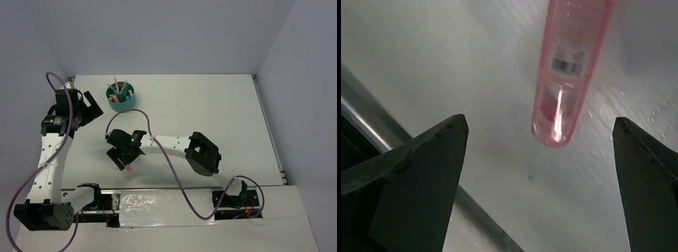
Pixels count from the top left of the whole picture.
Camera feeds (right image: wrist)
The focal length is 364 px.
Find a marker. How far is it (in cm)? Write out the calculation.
Location: (574, 44)
Edge pixels: (546, 13), (609, 23)
Apparent size = sqrt((609 - 546)**2 + (23 - 13)**2) = 64 px
Actual size ~ 2.7 cm
Depth = focal length * actual size / apparent size = 364 * 2.7 / 64 = 15.4 cm
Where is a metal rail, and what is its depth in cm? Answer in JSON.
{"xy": [342, 103], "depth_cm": 21.4}
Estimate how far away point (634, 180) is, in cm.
11.1
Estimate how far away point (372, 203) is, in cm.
7.4
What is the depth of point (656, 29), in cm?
15.3
